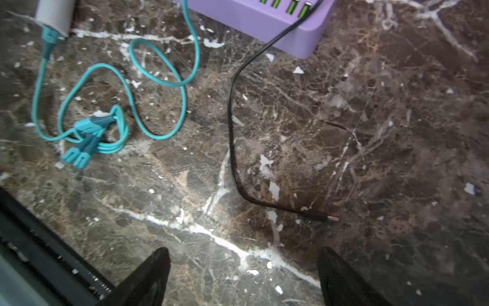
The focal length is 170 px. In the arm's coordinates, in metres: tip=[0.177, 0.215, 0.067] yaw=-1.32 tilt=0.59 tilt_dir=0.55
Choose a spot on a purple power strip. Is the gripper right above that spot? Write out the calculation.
Purple power strip: pixel (253, 17)
Going straight down, the gripper lands at: (255, 226)
Gap right in the image ≈ 0.004 m
Gap up in the image ≈ 0.155 m
Image right, in the arm's axes = (cos(yaw), sin(yaw)) = (cos(-1.32), sin(-1.32)) = (0.248, -0.969)
Image up, in the arm's axes = (-sin(yaw), cos(yaw)) = (0.969, 0.248)
Move = gap right · image right + gap up · image up = 0.004 · (0.248, -0.969) + 0.155 · (0.969, 0.248) = (0.151, 0.035) m
New position = tip + move = (0.177, 0.215) + (0.151, 0.035) = (0.328, 0.250) m
Length of the move = √(0.151² + 0.035²) = 0.155 m
Lined up (within 0.02 m)? 0.155 ≥ 0.02, so no
